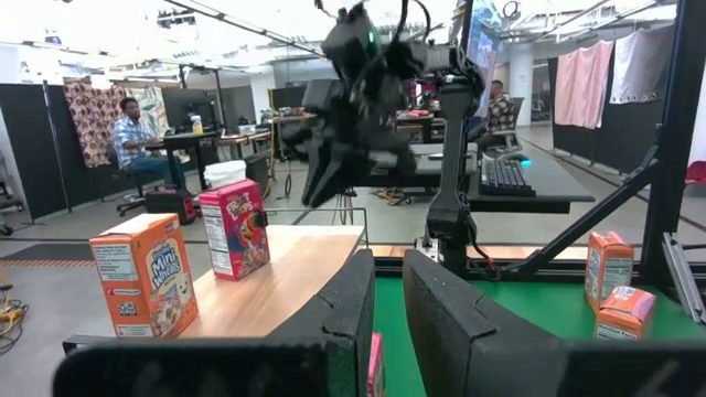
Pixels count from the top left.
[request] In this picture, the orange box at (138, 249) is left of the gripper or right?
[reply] Left
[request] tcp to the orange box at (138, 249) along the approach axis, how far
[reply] 18.9 centimetres
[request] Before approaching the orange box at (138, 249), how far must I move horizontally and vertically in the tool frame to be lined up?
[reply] Left: 20.8 centimetres / down: 9.5 centimetres
